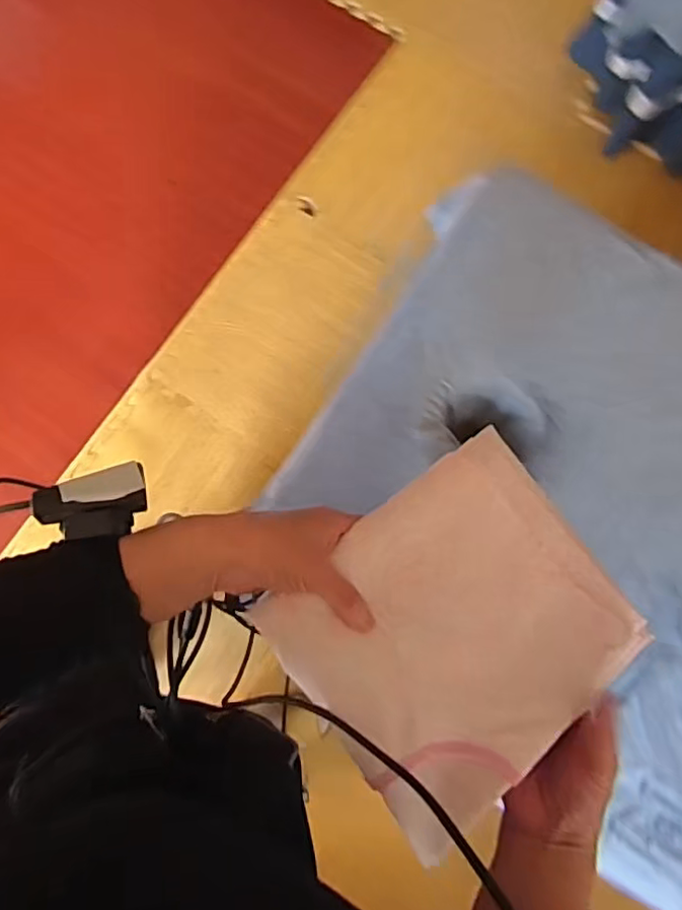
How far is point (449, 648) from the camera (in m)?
0.424
